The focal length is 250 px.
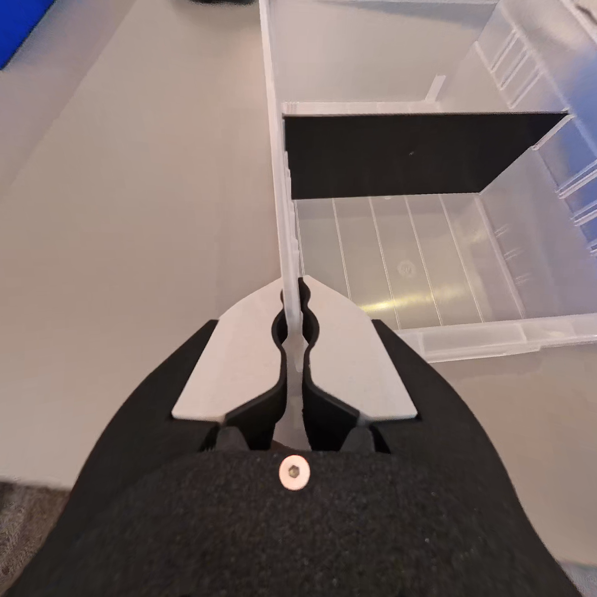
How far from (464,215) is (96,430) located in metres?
0.330

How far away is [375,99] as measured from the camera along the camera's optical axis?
0.278 meters

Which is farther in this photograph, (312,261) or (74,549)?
(312,261)

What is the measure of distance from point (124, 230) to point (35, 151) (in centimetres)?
13.2

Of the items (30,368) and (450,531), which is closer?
(450,531)

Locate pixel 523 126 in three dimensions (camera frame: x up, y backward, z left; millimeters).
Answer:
(119, -173, -155)

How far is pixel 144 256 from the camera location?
0.202 meters

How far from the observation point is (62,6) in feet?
1.140

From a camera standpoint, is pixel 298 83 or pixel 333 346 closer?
pixel 333 346

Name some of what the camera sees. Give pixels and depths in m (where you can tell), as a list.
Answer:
- clear bin (452, 336)
- black divider (404, 155): 0.192 m

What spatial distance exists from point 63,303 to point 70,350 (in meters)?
0.038

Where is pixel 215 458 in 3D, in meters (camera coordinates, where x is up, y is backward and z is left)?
(-0.033, -0.051, 0.017)

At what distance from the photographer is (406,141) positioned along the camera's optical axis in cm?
18.2

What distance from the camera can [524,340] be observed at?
0.144 metres

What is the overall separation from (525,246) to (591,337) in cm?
8.5

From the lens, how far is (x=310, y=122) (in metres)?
0.160

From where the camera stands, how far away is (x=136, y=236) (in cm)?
20.7

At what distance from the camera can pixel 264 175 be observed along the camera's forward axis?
0.237m
